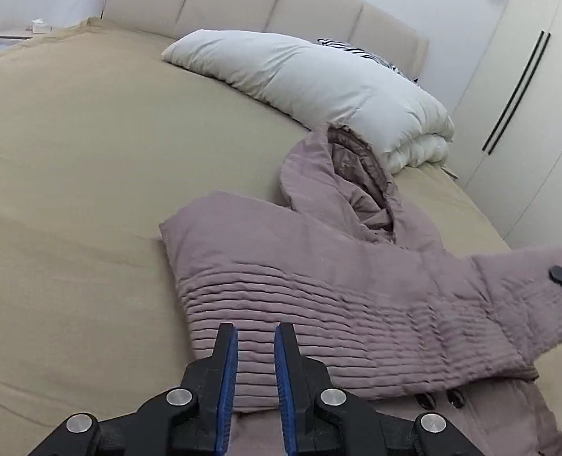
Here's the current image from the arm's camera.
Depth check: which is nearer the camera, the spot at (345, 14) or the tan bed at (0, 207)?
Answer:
the tan bed at (0, 207)
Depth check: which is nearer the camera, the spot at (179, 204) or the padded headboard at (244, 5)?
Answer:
the spot at (179, 204)
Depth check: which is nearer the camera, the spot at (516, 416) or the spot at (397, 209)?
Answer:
the spot at (516, 416)
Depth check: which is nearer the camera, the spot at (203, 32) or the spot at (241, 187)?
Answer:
the spot at (241, 187)
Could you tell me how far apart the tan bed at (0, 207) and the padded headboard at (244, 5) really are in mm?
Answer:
1575 millimeters
